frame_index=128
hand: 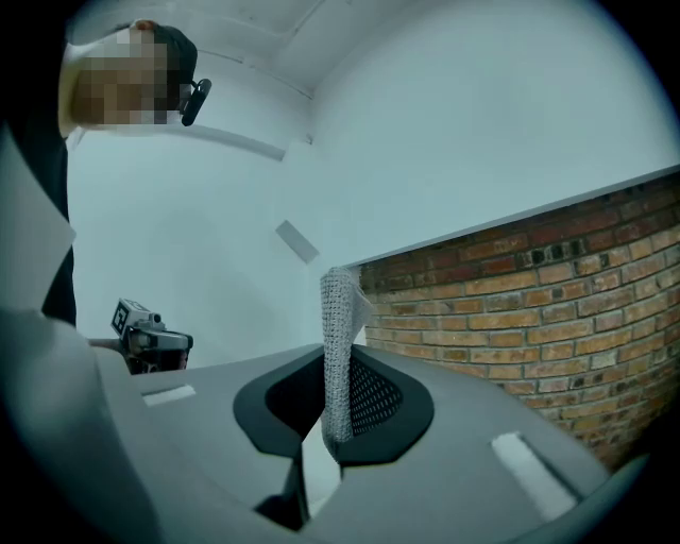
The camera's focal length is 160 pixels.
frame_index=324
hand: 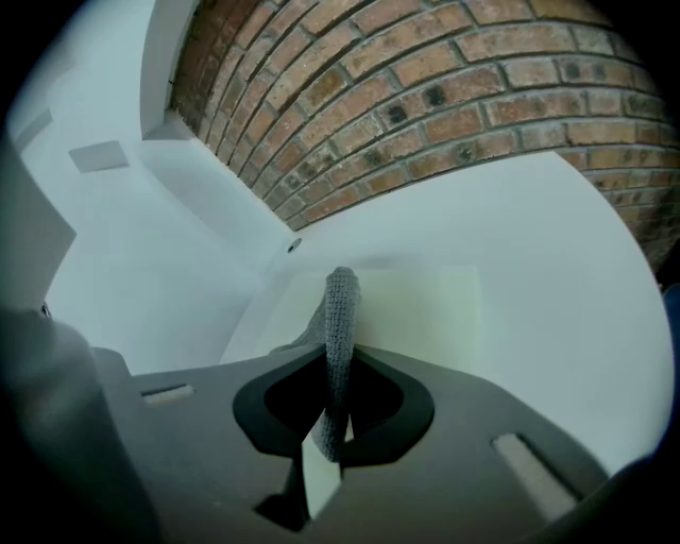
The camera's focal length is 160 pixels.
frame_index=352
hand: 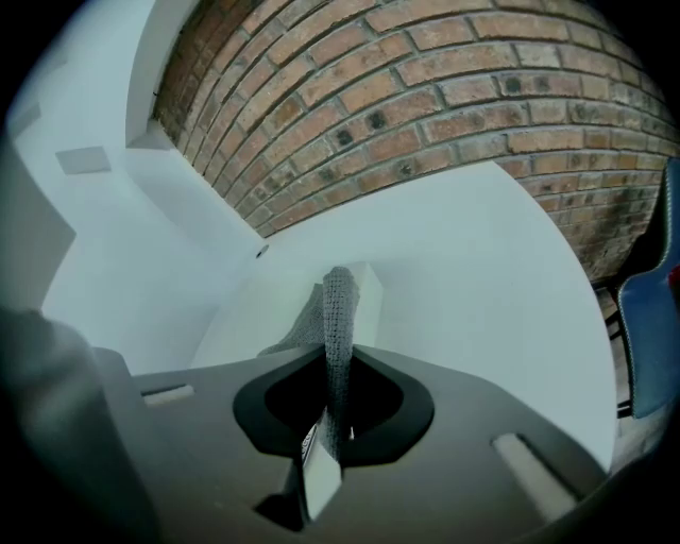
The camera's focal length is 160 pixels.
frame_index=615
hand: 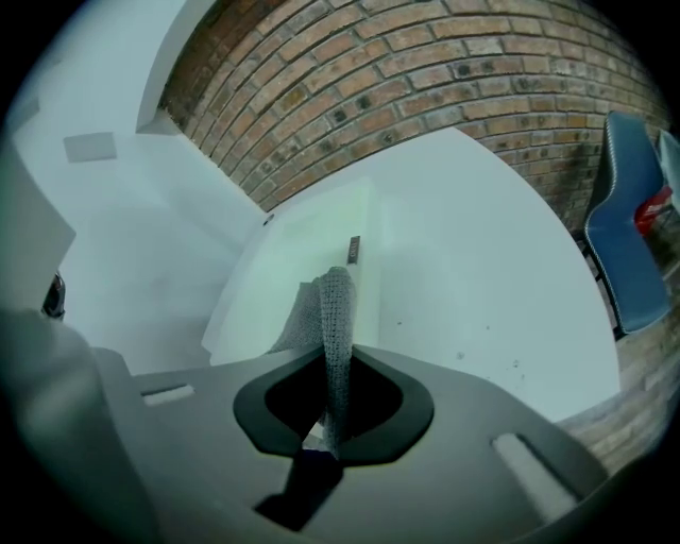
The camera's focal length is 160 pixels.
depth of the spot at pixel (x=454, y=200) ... 19.6 cm.
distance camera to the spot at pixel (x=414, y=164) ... 29.7 cm.
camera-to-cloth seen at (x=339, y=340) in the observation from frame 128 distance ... 8.2 cm.
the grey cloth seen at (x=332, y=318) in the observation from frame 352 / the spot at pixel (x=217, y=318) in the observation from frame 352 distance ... 55.7 cm.
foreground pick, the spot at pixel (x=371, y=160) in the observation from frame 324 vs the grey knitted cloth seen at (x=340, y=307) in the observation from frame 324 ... The grey knitted cloth seen at (x=340, y=307) in the observation from frame 324.
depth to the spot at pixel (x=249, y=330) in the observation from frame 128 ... 58.3 cm.
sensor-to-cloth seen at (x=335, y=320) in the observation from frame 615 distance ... 8.6 cm.
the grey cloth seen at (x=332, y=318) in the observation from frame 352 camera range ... 8.6 cm.
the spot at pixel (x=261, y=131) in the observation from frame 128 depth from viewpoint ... 70.3 cm.
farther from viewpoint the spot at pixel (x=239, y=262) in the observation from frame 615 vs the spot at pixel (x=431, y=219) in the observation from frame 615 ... The spot at pixel (x=239, y=262) in the observation from frame 615.
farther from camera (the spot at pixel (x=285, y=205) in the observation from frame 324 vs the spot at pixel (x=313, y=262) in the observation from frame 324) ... The spot at pixel (x=285, y=205) in the observation from frame 324.
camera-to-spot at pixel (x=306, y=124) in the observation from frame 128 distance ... 94.1 cm.
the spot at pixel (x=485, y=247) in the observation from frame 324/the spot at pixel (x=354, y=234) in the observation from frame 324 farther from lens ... The spot at pixel (x=354, y=234) in the observation from frame 324.
